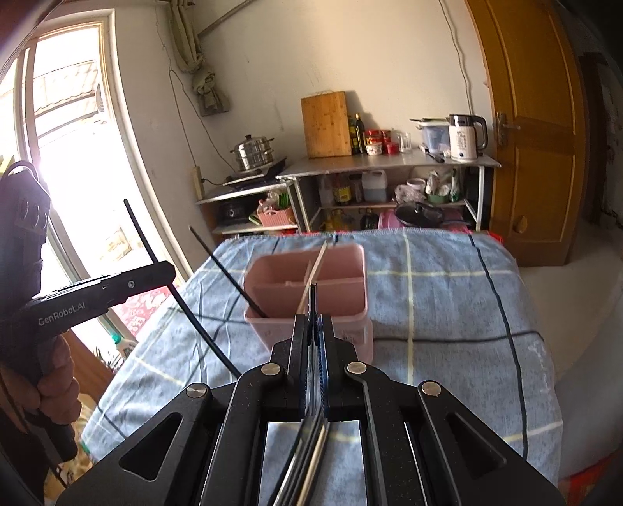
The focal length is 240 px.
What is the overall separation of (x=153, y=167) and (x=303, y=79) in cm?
112.4

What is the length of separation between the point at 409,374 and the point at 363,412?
0.252 metres

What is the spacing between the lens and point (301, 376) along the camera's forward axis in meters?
0.080

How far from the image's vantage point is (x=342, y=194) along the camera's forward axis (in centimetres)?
154.4

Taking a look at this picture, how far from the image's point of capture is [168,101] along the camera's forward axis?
3.650ft

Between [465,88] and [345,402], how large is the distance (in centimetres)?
173.5

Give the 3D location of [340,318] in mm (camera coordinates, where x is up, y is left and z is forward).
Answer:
(-60, -32, 248)

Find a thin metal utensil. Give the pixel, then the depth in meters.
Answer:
(310, 440), 0.227 meters

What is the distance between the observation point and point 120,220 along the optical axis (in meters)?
3.020

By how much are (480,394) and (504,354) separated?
0.076 metres

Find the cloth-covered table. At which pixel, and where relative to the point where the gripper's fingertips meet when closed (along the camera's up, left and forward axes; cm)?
(448, 311), offset (-4.4, -21.8, 20.0)

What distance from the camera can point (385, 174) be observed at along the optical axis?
1397mm

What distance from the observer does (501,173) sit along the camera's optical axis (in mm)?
930

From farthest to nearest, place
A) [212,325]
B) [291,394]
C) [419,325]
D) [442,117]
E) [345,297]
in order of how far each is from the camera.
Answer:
1. [442,117]
2. [212,325]
3. [419,325]
4. [345,297]
5. [291,394]

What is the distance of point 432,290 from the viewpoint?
37.9 centimetres

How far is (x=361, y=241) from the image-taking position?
0.555 metres

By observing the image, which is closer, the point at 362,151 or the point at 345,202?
the point at 362,151

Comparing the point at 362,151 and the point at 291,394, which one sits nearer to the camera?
the point at 291,394

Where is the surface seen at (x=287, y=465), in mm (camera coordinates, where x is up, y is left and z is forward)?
(-239, 26, 203)
